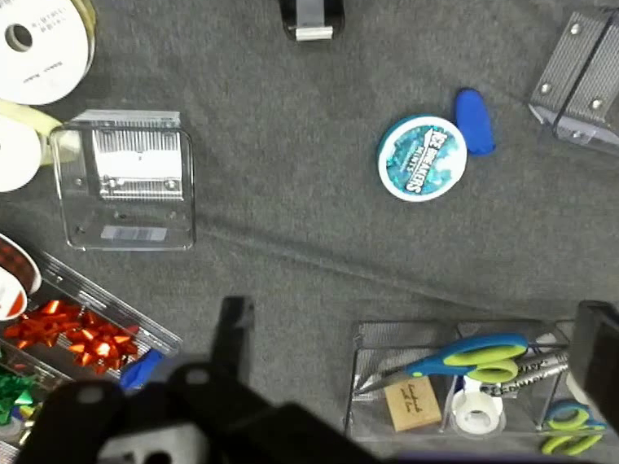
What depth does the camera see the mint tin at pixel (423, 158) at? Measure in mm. 520mm.
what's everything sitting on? It's all on a dark grey fabric-like surface.
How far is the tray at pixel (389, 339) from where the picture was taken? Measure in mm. 628mm.
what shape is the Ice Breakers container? round, like a short disc
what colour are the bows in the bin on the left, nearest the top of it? They're shiny red-orange.
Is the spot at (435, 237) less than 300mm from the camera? No.
